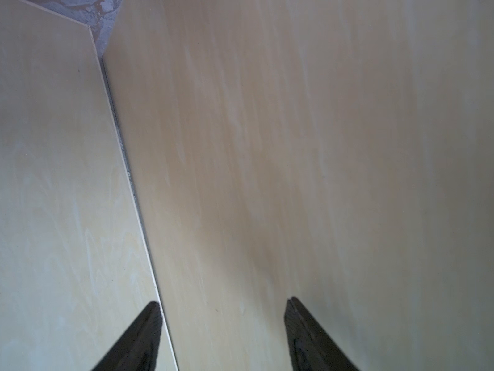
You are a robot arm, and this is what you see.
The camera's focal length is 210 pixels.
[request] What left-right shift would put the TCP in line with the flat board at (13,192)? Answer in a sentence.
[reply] That's 0.213 m to the left.
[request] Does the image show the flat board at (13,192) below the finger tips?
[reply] No.
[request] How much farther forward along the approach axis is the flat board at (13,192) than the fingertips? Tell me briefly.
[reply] Roughly 0.124 m ahead of the tips.
